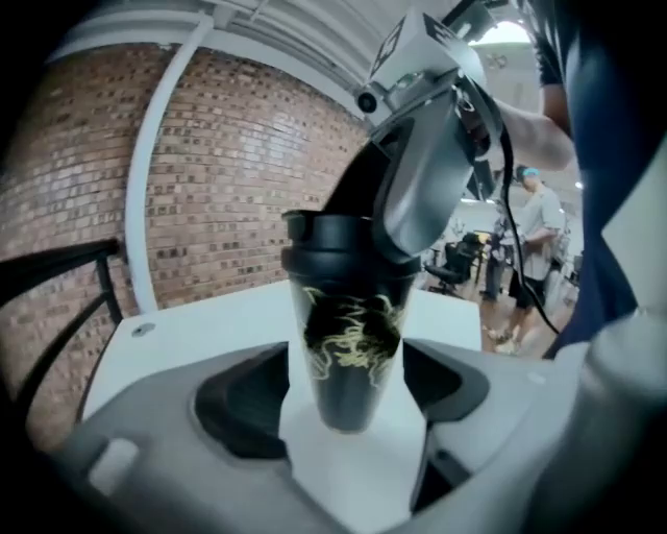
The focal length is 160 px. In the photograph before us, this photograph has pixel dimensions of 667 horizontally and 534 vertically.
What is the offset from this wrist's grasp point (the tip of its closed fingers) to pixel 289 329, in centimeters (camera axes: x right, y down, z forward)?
(-10.4, 7.2, 17.8)

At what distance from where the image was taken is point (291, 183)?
1.10 m

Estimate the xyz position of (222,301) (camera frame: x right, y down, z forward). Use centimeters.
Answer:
(-31.6, 10.1, 36.5)

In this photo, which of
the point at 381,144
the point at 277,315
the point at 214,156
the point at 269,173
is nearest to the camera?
the point at 381,144

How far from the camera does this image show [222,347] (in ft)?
0.70

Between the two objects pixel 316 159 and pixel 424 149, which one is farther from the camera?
pixel 316 159

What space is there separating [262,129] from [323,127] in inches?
23.96

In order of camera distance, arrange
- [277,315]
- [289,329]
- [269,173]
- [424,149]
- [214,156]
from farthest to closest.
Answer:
[269,173] > [214,156] > [277,315] > [289,329] > [424,149]

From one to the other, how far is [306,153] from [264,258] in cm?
91.7

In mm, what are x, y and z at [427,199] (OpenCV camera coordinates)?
(32, -24, 50)

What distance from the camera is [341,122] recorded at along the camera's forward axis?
1287mm

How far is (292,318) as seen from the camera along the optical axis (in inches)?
12.75

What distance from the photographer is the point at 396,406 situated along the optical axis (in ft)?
0.50

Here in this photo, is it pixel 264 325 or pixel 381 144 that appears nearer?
pixel 381 144

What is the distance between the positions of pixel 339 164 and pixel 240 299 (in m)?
1.51

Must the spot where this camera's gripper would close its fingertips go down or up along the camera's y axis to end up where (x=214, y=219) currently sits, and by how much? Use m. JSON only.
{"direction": "up", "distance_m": 0.329}

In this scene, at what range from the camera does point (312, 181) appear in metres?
1.23

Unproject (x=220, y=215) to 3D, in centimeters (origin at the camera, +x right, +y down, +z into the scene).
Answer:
(-72.3, -30.6, 80.6)

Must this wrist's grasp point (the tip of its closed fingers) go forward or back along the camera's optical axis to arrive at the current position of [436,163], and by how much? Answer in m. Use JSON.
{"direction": "back", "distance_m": 0.064}

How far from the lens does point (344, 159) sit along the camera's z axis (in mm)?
1428

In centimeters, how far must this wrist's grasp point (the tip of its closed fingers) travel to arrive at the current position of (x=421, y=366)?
5.6

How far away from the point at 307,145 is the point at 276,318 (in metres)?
1.38

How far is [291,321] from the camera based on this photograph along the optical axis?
12.24 inches

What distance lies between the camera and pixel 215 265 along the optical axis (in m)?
0.83

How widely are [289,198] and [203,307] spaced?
1.00 m

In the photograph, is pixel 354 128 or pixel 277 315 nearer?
pixel 277 315

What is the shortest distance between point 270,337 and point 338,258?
266 mm
